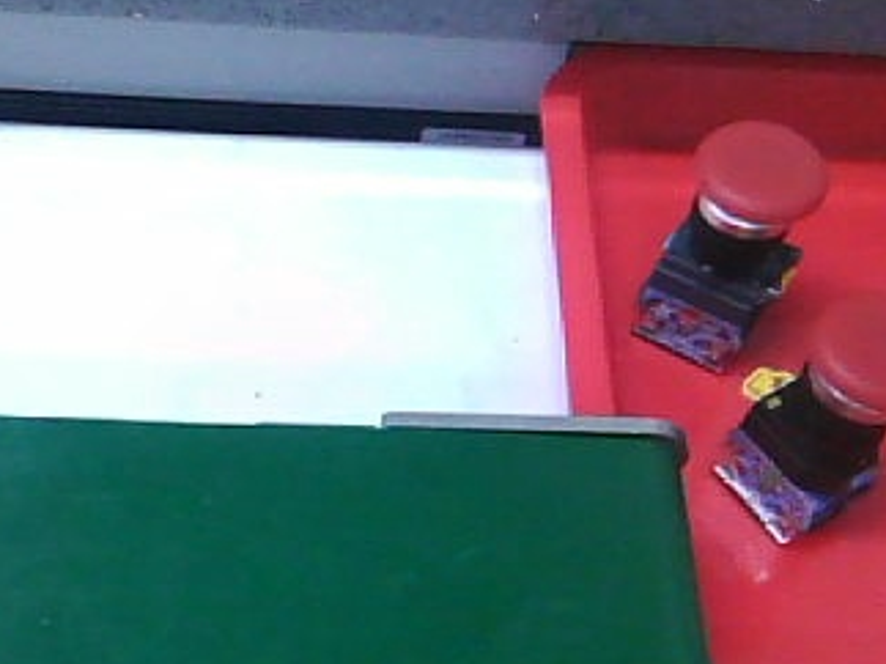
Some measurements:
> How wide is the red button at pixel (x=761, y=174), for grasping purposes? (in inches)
1.4 inches
